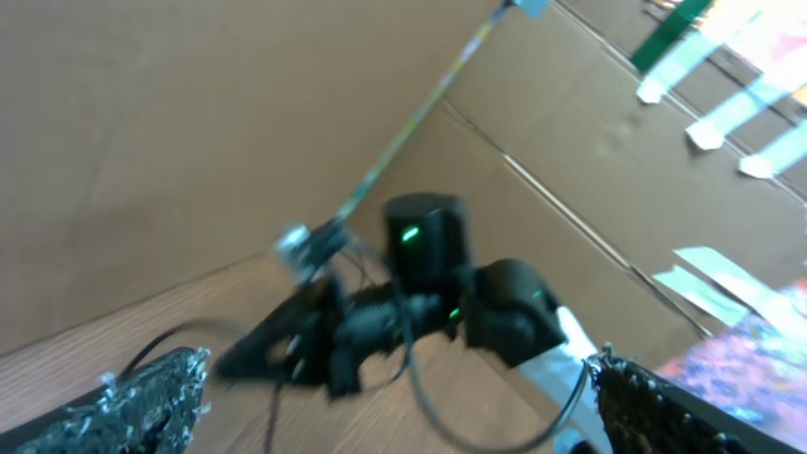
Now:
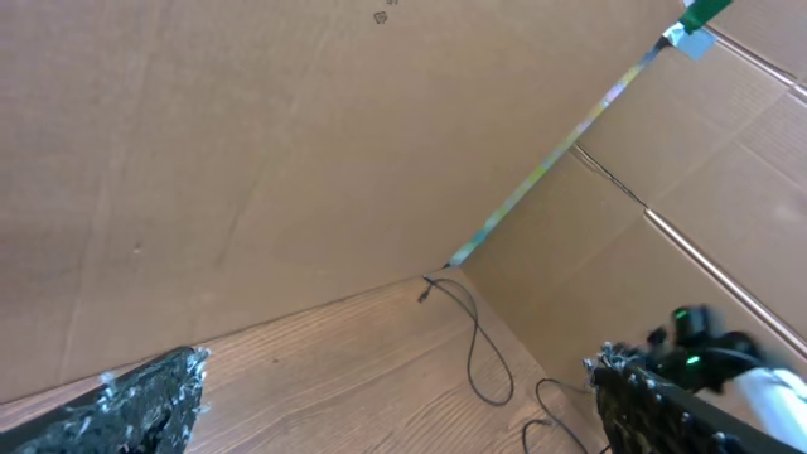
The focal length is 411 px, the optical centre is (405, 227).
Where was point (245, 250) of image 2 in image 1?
[104, 223]
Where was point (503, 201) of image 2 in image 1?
[380, 155]
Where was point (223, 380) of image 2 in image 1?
[99, 366]
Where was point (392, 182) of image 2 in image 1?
[265, 140]
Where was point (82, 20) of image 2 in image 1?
out of view
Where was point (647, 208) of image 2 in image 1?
[504, 153]
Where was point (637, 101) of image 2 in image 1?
[491, 56]
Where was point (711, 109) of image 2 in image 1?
[549, 63]
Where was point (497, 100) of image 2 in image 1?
[363, 54]
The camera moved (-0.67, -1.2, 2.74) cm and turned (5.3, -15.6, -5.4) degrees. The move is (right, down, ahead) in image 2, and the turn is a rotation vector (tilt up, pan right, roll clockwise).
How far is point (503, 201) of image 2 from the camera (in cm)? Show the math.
Match in image 1: (380, 155)
Lens distortion: small
Without the rotation = (380, 155) rotated by (-5.3, 15.6, 5.4) degrees = (498, 196)
Disparity in x = 498 - 503 = -5 px, too small to triangulate
Depth by eye ≈ 98.3 cm
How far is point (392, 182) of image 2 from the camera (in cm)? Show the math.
Match in image 1: (265, 140)
Lens distortion: small
Without the rotation = (265, 140) rotated by (-5.3, 15.6, 5.4) degrees = (389, 176)
Disparity in y = 176 - 182 = -6 px, too small to triangulate
Depth by eye ≈ 61.5 cm
